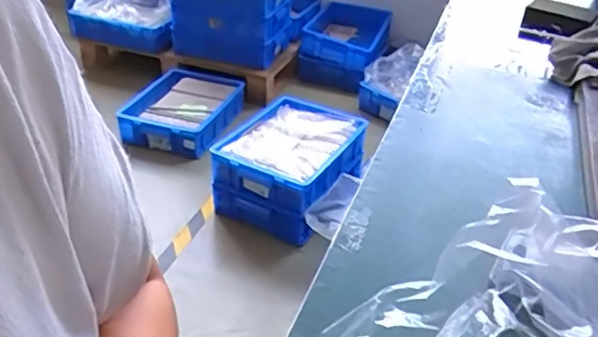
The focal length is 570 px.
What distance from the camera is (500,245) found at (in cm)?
31.5

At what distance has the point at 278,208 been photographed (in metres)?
1.54

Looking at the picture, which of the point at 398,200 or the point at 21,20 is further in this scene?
the point at 398,200

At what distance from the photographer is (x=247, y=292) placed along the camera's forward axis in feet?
4.90

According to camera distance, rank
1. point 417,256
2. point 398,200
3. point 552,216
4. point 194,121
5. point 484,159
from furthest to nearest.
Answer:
point 194,121 > point 484,159 > point 398,200 > point 417,256 > point 552,216

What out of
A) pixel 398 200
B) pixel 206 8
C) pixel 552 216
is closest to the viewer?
pixel 552 216

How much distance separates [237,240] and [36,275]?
1425 millimetres

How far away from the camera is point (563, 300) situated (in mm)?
279

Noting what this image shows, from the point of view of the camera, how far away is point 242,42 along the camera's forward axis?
229.7cm

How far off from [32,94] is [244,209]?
55.08 inches

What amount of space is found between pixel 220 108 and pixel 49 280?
1.94m

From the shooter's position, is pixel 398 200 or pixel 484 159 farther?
pixel 484 159

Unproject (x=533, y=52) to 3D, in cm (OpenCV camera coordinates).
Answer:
(45.5, -22.4, 111.5)

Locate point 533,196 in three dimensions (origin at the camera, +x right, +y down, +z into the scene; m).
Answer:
(0.121, 0.014, 0.296)

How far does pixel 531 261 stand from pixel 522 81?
491mm

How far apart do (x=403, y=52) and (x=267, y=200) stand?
1.07 m

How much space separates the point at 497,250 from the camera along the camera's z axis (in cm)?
31.4

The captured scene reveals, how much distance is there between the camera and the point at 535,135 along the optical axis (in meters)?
0.60

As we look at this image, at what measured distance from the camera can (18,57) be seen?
0.23 meters

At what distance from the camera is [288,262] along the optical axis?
1.56 meters

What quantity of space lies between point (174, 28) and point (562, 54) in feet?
6.19

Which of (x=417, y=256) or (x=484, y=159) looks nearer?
(x=417, y=256)

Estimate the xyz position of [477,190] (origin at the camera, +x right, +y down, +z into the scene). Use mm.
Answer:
(159, 20, 510)
